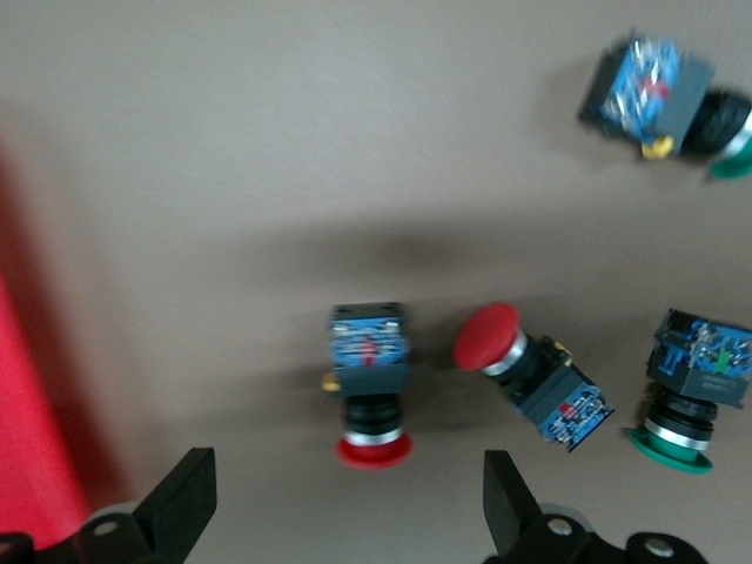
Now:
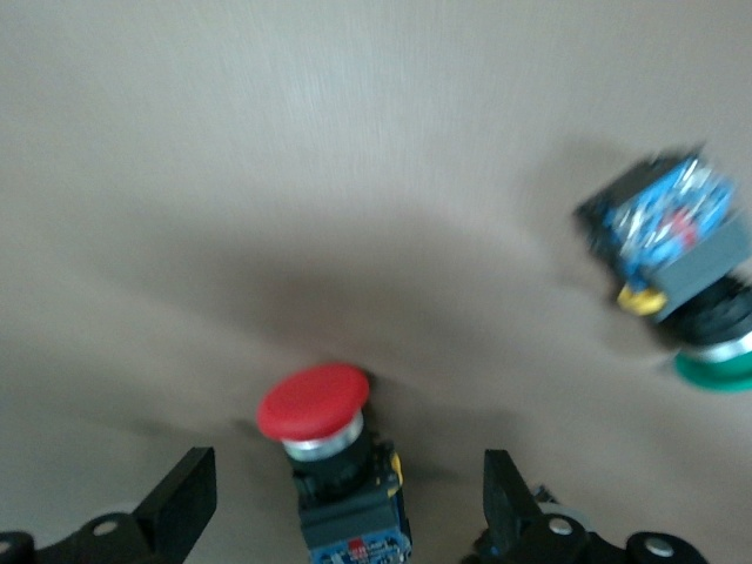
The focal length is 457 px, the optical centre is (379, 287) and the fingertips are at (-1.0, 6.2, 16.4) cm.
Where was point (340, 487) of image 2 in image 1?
[534, 376]
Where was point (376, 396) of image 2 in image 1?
[524, 312]
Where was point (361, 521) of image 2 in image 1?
[559, 391]
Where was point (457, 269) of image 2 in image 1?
[523, 202]
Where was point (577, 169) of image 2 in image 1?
[562, 92]
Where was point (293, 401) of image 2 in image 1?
[475, 342]
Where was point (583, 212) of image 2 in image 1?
[584, 116]
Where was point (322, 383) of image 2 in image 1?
[485, 322]
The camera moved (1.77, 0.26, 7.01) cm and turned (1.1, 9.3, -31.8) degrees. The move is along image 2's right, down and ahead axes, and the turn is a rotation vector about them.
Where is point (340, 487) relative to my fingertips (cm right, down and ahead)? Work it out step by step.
Same point in image 1: (534, 376)
Lens distortion: small
With the camera's turn undone = (534, 376) rotated by (-1.1, -9.3, 31.8) degrees = (390, 429)
Disparity in y = 429 - 487 = -58 px
Pixels from centre = 429 - 287 = 142 px
Depth = (focal length · move down - pixels from centre · move ahead) / disparity = (457 · 0.26 - 142 · 7.01) / (-58) = (118.82 - 995.42) / (-58) = -876.6 / (-58) = 15.1 cm
Right of the camera = (x - centre x) · depth / focal length = (340 - 379) · 15.1 / 457 = -1.3 cm
Down from the camera = (y - centre y) · depth / focal length = (487 - 287) · 15.1 / 457 = 6.6 cm
From the fingertips = (right, down, depth) - fingertips = (-1.3, 6.6, 15.1) - (-1.0, 6.2, 16.4) = (-0.3, 0.4, -1.3) cm
Would closing now pinch that exact spot? yes
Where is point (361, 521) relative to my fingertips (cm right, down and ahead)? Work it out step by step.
Same point in image 1: (559, 391)
Lens distortion: small
With the camera's turn undone = (559, 391) rotated by (-1.1, -9.3, 31.8) degrees = (402, 453)
Disparity in y = 453 - 521 = -68 px
Pixels from centre = 453 - 287 = 166 px
Depth = (focal length · move down - pixels from centre · move ahead) / disparity = (457 · 0.26 - 166 · 7.01) / (-68) = (118.82 - 1163.66) / (-68) = -1044.84 / (-68) = 15.4 cm
Right of the camera = (x - centre x) · depth / focal length = (361 - 379) · 15.4 / 457 = -0.6 cm
Down from the camera = (y - centre y) · depth / focal length = (521 - 287) · 15.4 / 457 = 7.9 cm
From the fingertips = (right, down, depth) - fingertips = (-0.6, 7.9, 15.4) - (-1.0, 6.2, 16.4) = (0.4, 1.7, -1.0) cm
Would closing now pinch that exact spot? maybe
